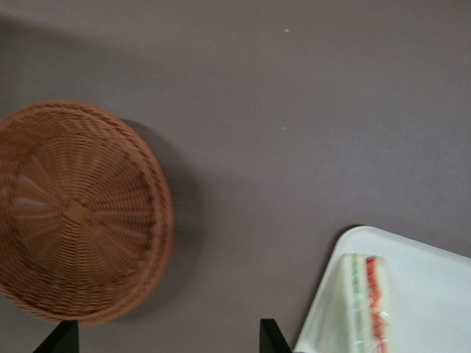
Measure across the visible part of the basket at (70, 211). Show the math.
Physical size ≈ 28.9 cm
Opposite edges: (18, 110), (120, 315)
Apparent size = √((120 − 18)² + (315 − 110)²) = 229 px
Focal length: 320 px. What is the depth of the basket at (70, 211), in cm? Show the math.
Distance from the camera = focal length × physical size ÷ apparent size = 320 × 28.9 ÷ 229 = 40.4 cm
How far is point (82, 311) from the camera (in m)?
0.424
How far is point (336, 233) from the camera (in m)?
0.409
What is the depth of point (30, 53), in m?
0.445
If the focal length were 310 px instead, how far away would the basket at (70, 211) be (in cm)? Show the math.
Distance from the camera = focal length × physical size ÷ apparent size = 310 × 28.9 ÷ 229 = 39.1 cm
